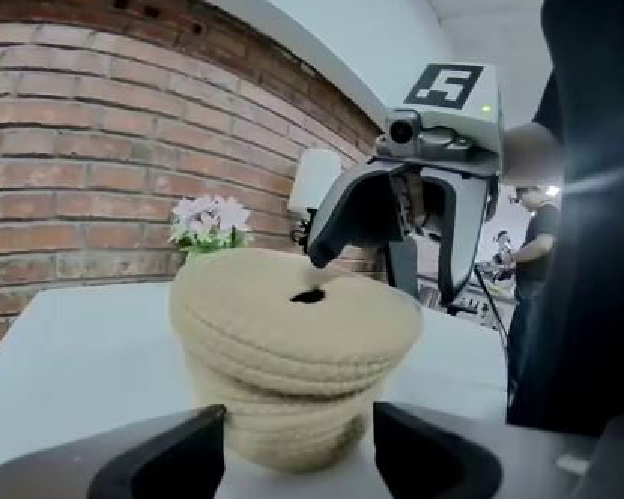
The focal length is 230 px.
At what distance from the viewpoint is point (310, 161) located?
0.638 metres

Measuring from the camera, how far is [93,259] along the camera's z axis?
34.7 cm

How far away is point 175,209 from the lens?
425 mm

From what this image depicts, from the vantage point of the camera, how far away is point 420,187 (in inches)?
7.14

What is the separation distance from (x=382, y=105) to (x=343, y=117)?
15.5 centimetres

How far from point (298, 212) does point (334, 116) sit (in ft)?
1.345

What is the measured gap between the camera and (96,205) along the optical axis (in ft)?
1.135

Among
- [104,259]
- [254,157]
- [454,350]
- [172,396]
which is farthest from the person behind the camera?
[254,157]

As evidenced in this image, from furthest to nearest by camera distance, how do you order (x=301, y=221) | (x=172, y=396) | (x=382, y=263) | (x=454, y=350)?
(x=382, y=263)
(x=301, y=221)
(x=454, y=350)
(x=172, y=396)

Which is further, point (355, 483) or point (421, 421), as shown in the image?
point (355, 483)

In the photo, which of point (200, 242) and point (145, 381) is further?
point (200, 242)

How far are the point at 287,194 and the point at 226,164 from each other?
0.220m

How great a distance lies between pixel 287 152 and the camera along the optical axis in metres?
0.695

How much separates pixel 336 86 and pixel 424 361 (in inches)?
37.25

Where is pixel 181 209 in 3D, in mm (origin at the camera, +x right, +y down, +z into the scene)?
(-265, -90, 431)

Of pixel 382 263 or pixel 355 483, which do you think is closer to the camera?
pixel 355 483

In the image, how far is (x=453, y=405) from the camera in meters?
0.182

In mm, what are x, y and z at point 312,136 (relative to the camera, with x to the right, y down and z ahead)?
(3, -386, 757)

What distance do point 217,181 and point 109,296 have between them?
35.8 centimetres

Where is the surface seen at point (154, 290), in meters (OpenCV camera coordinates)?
(-0.315, 0.072, 0.389)

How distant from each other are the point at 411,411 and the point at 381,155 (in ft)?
0.600

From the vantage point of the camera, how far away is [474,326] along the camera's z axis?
48.1 centimetres

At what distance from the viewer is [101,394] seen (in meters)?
0.116
